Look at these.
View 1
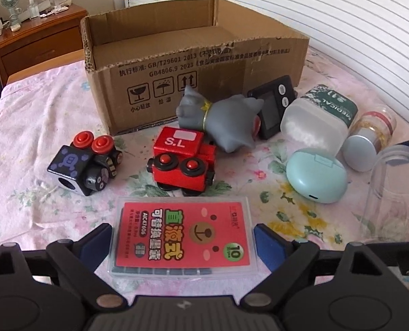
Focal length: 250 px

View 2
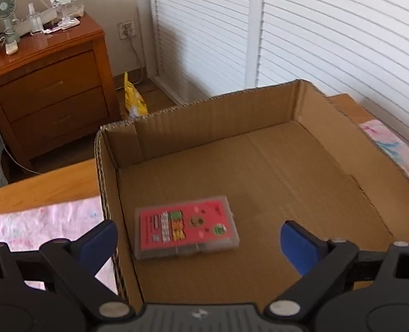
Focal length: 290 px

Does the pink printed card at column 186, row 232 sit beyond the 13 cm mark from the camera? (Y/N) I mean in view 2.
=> Y
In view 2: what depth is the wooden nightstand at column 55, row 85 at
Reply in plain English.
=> The depth is 88 cm.
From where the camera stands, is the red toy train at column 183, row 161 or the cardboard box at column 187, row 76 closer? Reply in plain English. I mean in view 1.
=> It's the red toy train.
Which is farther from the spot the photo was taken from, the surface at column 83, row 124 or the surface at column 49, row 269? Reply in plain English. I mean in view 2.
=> The surface at column 83, row 124 is the farther one.
